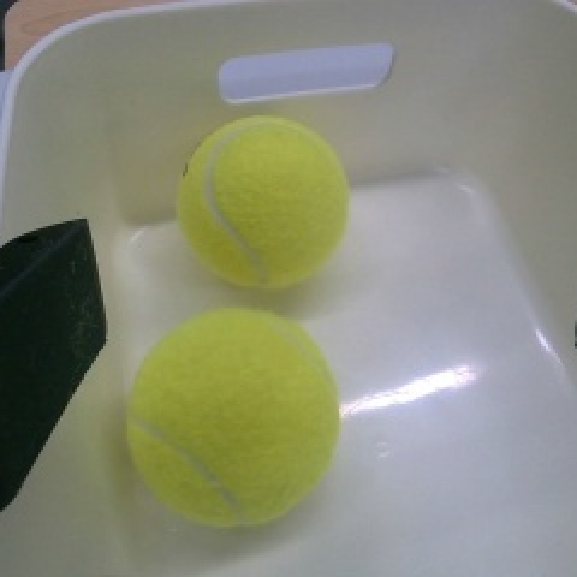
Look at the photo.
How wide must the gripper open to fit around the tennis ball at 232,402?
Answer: 2.5 in
